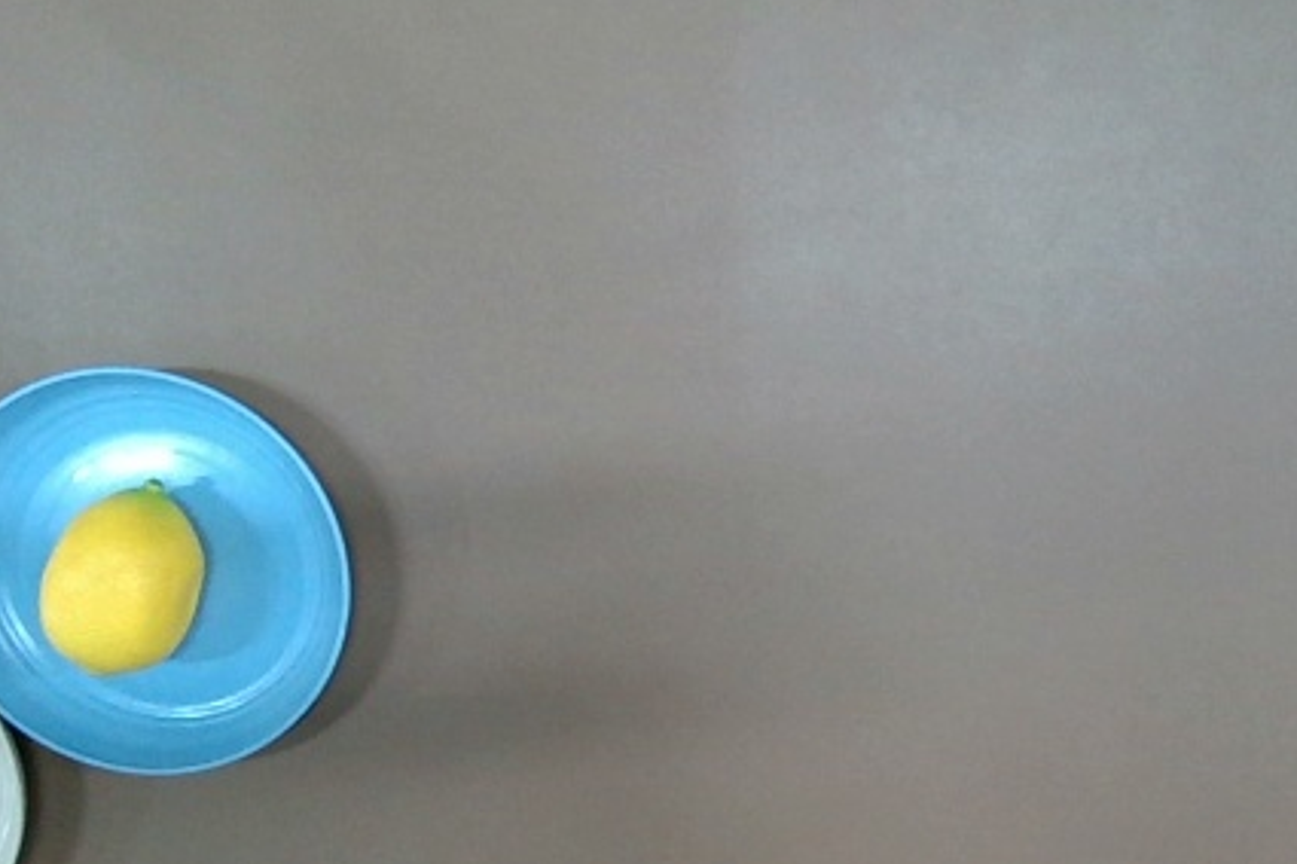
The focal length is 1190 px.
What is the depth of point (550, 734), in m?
0.61
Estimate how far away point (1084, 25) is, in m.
0.56
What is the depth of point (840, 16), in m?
0.55
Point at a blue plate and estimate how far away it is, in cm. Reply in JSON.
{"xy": [77, 438], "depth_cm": 56.5}
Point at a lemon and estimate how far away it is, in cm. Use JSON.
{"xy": [126, 566], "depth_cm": 52.9}
